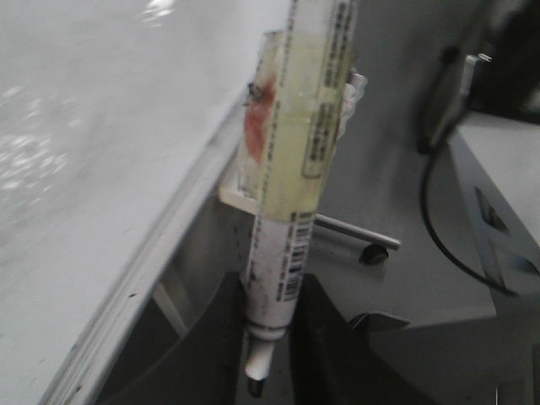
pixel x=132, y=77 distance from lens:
22.5 centimetres
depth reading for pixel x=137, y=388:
6.3 centimetres
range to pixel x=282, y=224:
8.7 centimetres
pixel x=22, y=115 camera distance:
18.5 centimetres
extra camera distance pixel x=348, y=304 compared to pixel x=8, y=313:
94.5 centimetres
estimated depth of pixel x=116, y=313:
19.7 centimetres
